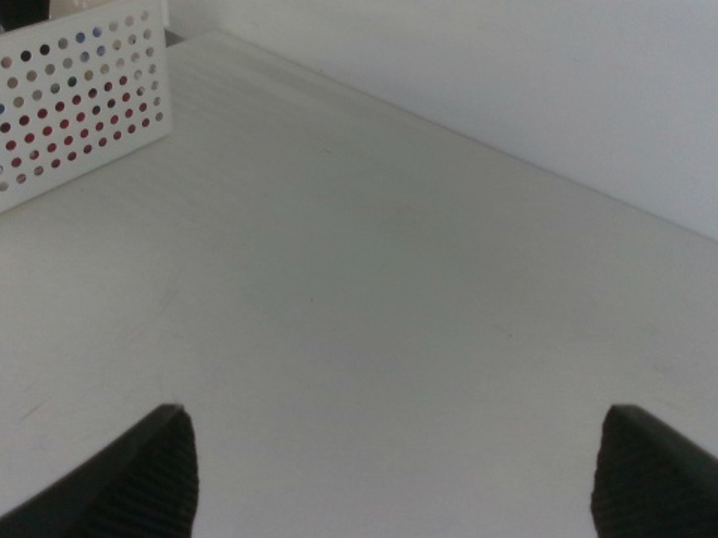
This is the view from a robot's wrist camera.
[request] Estimate how far from the lens the spot at 609,322 is. No need to be exact. Tell me briefly.
[reply] Estimated at 508 millimetres.
[request] How far is the spot at 697,154 to the spot at 645,480? No need to be exact. Tell me briefly.
[reply] roughly 535 millimetres
[request] the spot at 590,326 further than 1000 millimetres from cam
[reply] No.
[request] What's the straight distance from the spot at 590,326 over to the spot at 228,184? No need to be exact. Tell me briefly.
[reply] Estimated: 337 millimetres.
[request] If I'm looking through this camera, how far away is the spot at 697,154? No need to be exact. Tell me briefly.
[reply] Looks like 562 millimetres.
[request] Next: the spot at 645,480 or the spot at 611,135, which is closer to the camera? Tell me briefly.
[reply] The spot at 645,480, by the look of it.
